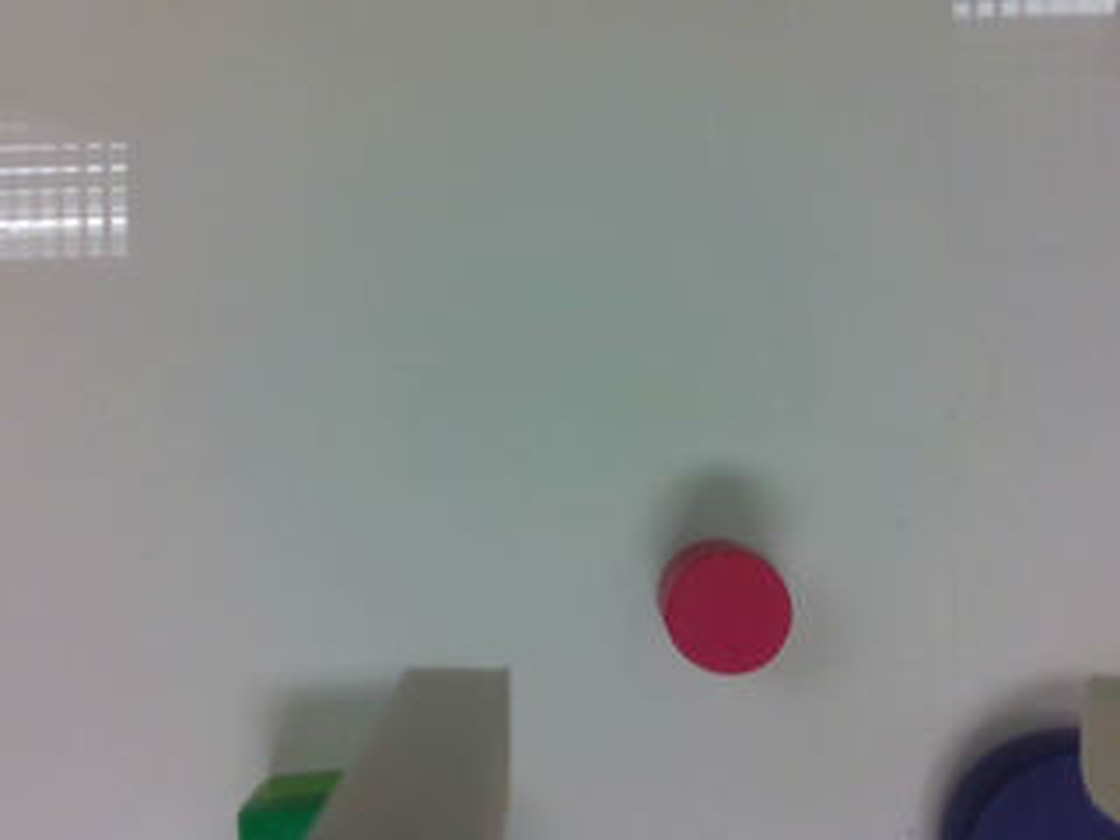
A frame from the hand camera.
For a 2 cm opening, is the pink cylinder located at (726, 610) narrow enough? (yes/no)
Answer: No.
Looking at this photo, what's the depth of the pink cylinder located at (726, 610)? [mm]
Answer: 295 mm or so.
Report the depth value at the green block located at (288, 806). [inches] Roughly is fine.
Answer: Roughly 12 in from the viewpoint.
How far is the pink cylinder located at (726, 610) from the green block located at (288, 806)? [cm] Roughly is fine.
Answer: They're about 13 cm apart.
